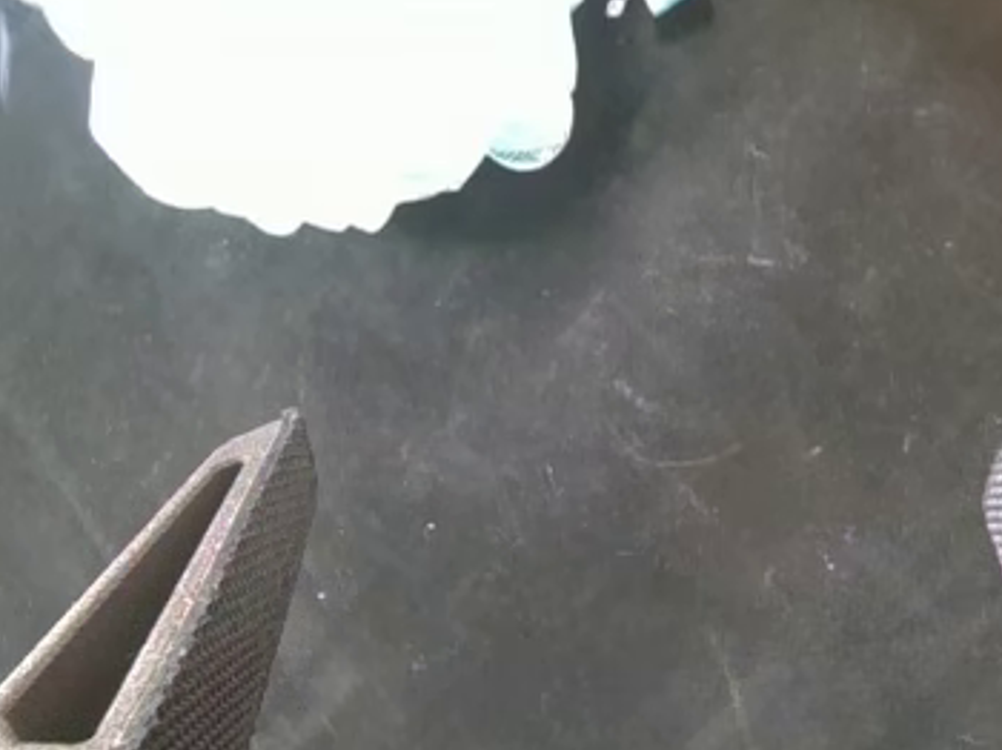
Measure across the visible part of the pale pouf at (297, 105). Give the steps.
Actual size ≈ 12.5 cm
Opposite edges: (90, 105), (574, 105)
Apparent size = 574 − 90 = 484 px
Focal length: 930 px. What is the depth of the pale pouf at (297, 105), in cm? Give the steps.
Distance = focal length × actual size ÷ apparent size = 930 × 12.5 ÷ 484 = 24.0 cm
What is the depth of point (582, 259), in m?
0.267
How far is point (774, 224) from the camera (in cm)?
24.8
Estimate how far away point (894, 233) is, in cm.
23.8
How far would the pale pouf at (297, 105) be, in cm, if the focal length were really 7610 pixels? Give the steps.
Distance = focal length × actual size ÷ apparent size = 7610 × 12.5 ÷ 484 = 196.5 cm
